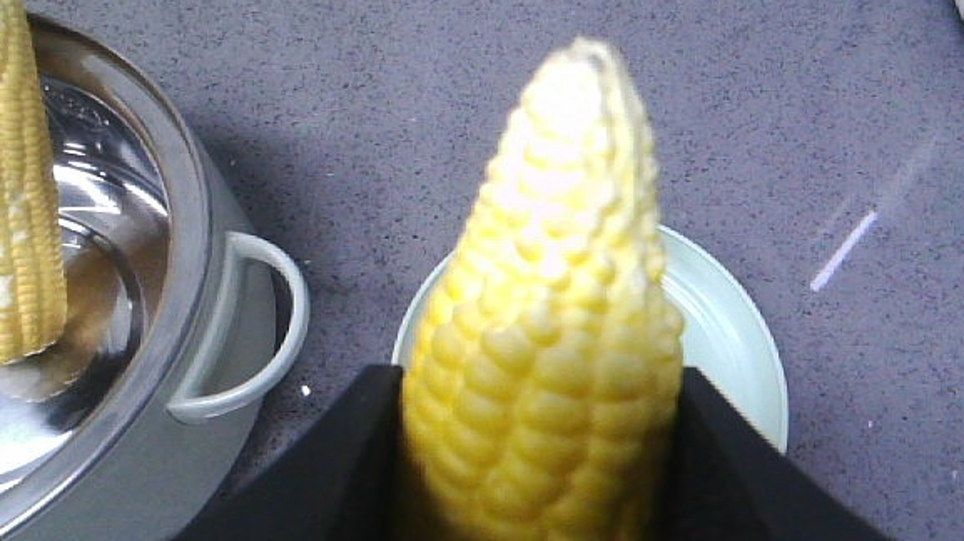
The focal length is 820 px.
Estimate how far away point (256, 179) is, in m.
0.458
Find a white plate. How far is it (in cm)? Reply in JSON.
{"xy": [729, 346], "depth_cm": 41.3}
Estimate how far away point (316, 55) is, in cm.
50.0
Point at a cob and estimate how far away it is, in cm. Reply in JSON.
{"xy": [540, 389], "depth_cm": 9.5}
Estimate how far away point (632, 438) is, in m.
0.099
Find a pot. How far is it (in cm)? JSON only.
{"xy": [127, 421], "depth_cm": 28.1}
